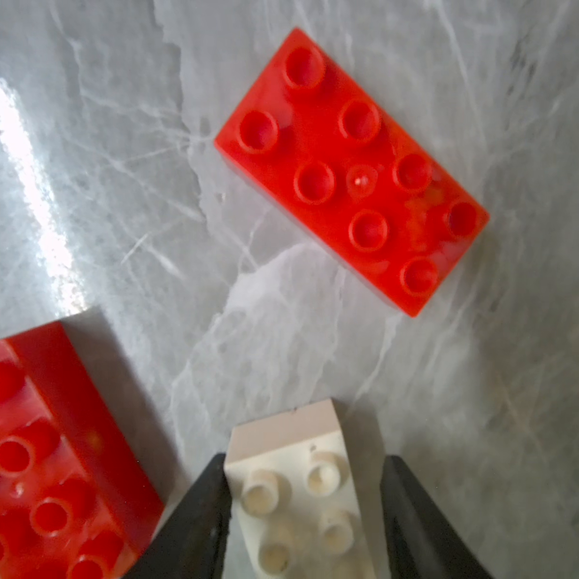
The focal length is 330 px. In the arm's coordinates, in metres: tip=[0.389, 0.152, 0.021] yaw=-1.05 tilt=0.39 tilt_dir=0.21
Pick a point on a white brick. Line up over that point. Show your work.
White brick: pixel (288, 500)
Spot straight below the gripper: (308, 473)
Error right in the image ≈ -0.006 m
Error up in the image ≈ 0.001 m
Image right, in the arm's axes = (cos(yaw), sin(yaw)) = (cos(-1.05), sin(-1.05)) = (0.498, -0.867)
Image up, in the arm's axes = (-sin(yaw), cos(yaw)) = (0.867, 0.498)
Move = error right · image right + error up · image up = -0.006 · (0.498, -0.867) + 0.001 · (0.867, 0.498) = (-0.002, 0.006) m
New position = tip + move = (0.389, 0.152) + (-0.002, 0.006) = (0.387, 0.158) m
Distance to move = √((-0.002)² + 0.006²) = 0.006 m
Lined up before moving (within 0.02 m)? 0.006 < 0.02, so yes
